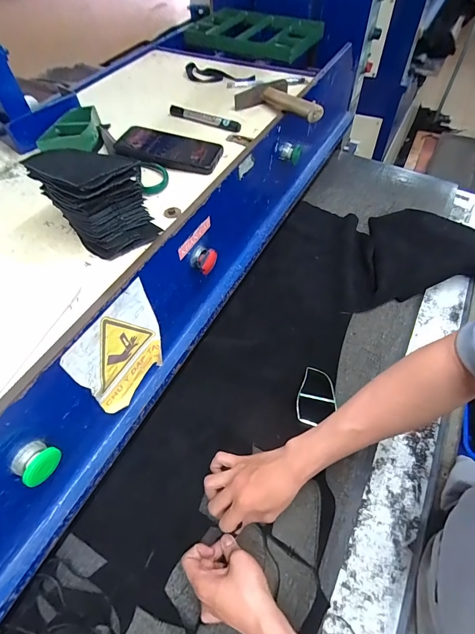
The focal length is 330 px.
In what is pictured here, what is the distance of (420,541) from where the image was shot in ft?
1.65

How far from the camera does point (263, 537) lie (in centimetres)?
48.5

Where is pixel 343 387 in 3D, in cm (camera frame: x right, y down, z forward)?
(19.9, 13.1, 61.8)

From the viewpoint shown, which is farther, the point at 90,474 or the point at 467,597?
the point at 90,474

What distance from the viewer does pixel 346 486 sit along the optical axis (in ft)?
1.71

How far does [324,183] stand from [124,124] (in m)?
0.57

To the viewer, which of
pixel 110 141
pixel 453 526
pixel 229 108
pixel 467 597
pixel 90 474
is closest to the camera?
pixel 467 597

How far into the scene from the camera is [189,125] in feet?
1.91

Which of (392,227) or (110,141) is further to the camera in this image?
(392,227)

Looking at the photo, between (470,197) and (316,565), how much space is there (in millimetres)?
1031

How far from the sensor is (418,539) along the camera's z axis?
0.50 metres

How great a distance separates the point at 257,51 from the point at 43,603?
1.05 m

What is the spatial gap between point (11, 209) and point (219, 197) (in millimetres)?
293

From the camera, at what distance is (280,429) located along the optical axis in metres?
0.57

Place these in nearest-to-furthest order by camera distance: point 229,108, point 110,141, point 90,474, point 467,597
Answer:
point 467,597
point 90,474
point 110,141
point 229,108

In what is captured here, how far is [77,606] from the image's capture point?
1.420ft

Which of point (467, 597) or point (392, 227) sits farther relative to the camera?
point (392, 227)

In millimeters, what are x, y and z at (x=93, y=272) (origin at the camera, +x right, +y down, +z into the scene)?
(-172, -54, 396)

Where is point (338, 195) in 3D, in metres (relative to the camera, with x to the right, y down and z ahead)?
(0.283, -0.343, 0.933)

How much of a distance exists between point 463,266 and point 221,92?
24.63 inches

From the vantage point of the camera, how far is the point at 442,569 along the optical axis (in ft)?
1.24

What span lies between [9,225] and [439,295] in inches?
32.96

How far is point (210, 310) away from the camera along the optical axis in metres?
0.59
